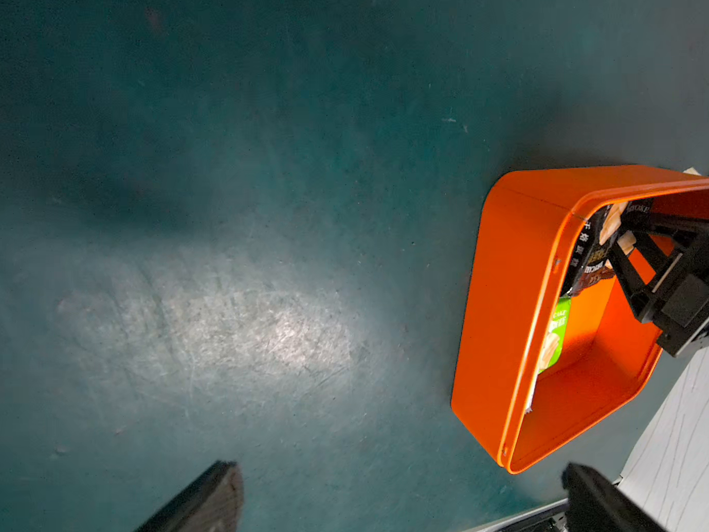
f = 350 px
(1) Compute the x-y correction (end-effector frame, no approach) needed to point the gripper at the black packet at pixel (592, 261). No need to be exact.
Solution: right 5 inches and up 0 inches
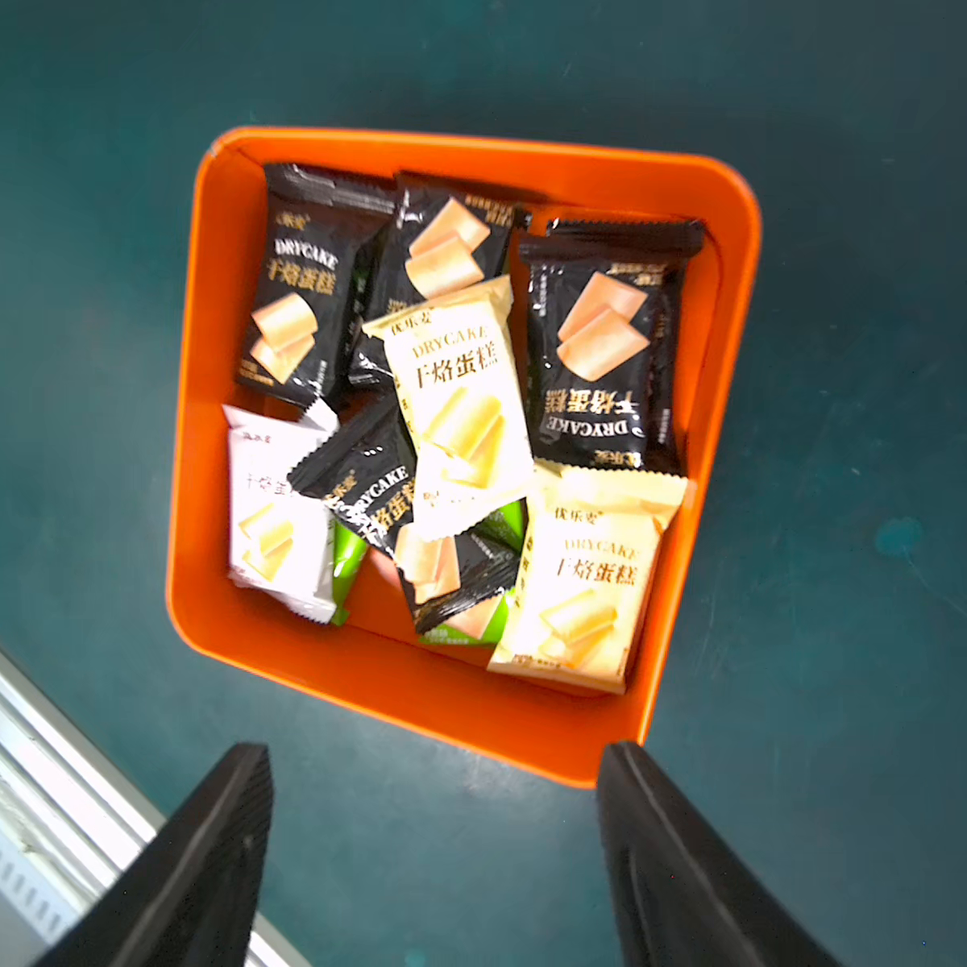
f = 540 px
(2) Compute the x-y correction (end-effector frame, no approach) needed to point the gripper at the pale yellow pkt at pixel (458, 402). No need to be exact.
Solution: right 0 inches and up 1 inch
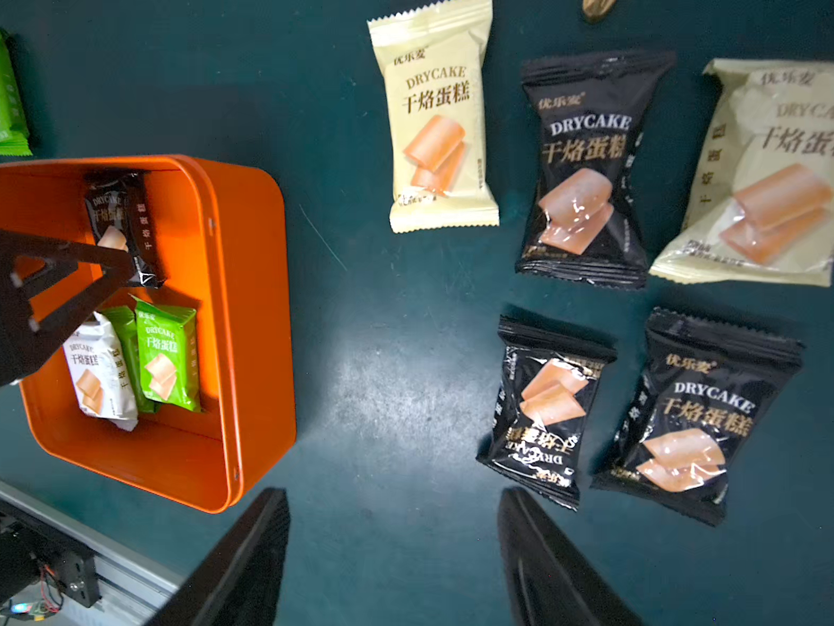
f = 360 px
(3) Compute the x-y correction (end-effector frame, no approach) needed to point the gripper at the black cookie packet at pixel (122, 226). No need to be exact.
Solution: left 7 inches and up 1 inch
